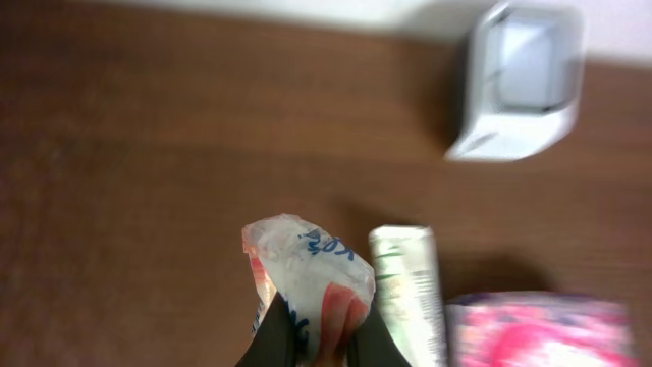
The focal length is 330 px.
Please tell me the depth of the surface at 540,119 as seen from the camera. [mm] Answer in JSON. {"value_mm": 291}
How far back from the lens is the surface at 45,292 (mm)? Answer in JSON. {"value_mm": 276}
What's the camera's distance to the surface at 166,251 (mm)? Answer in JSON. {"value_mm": 294}
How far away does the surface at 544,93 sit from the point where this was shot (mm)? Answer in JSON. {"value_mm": 292}
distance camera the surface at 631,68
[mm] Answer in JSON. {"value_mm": 396}
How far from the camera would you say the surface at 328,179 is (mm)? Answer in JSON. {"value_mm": 325}
